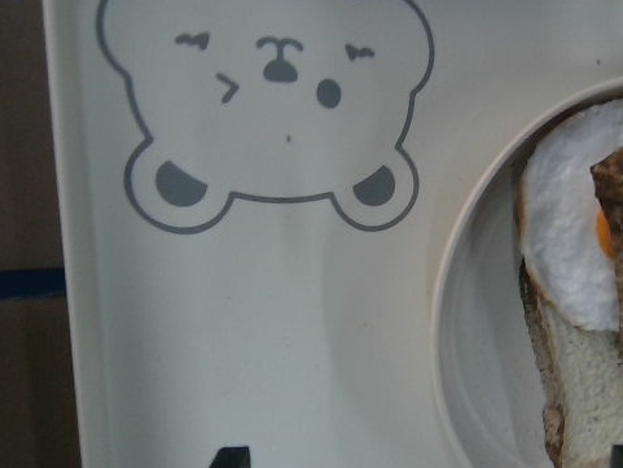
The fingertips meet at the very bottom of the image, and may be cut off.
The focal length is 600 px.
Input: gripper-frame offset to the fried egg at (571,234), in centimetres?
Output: Right 5.9 cm, up 5.5 cm, forward 7.1 cm
